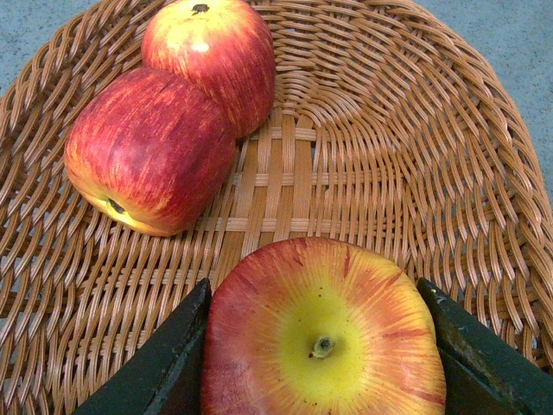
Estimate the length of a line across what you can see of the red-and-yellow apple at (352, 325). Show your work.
True size ≈ 5.2 cm
Opposite edges: (207, 325), (434, 325)
Apparent size = 434 − 207 = 227 px
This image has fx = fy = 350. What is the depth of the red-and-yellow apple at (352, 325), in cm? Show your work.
Distance = focal length × true size / apparent size = 350 × 5.2 / 227 = 8.0 cm
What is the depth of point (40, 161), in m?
0.16
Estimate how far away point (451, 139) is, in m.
0.18
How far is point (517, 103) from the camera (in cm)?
26.7
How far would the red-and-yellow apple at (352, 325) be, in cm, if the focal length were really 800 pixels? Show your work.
Distance = focal length × true size / apparent size = 800 × 5.2 / 227 = 18.3 cm
